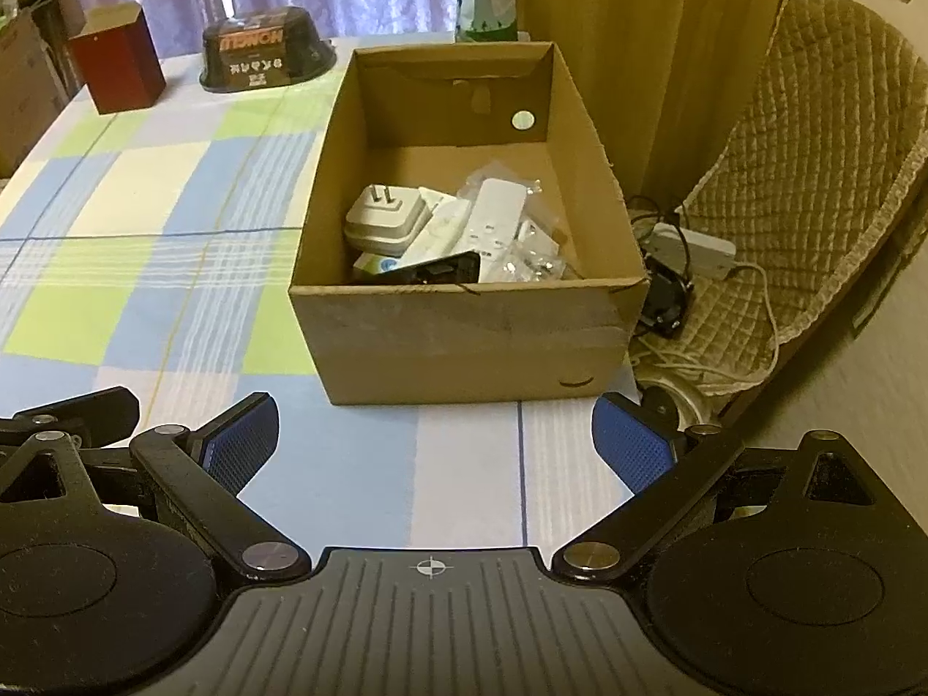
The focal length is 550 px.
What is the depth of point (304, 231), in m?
0.346
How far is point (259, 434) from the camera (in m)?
0.113
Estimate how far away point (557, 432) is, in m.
0.375
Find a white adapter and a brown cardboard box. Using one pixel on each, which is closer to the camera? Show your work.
White adapter: at (385, 218), depth ≈ 45.6 cm
Brown cardboard box: at (421, 116), depth ≈ 58.7 cm
Depths: 45.6 < 58.7
Closer to the camera: white adapter
